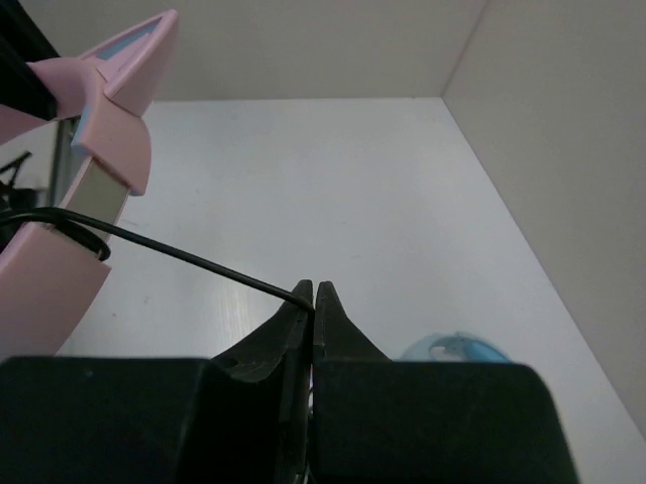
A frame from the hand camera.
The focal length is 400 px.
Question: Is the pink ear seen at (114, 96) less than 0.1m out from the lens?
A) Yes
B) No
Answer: B)

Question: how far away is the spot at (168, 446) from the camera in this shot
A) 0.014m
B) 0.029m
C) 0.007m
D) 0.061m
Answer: B)

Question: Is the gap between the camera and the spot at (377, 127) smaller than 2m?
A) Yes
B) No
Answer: A)

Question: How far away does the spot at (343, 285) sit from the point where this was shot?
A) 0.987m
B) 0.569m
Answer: B)

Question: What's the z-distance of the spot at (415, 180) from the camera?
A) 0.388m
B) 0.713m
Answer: B)

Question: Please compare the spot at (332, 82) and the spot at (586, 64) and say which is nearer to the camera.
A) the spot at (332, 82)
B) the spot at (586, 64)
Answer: B)

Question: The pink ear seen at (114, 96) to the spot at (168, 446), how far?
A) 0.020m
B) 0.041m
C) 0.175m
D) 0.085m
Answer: C)

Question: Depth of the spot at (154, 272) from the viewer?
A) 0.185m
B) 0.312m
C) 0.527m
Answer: C)

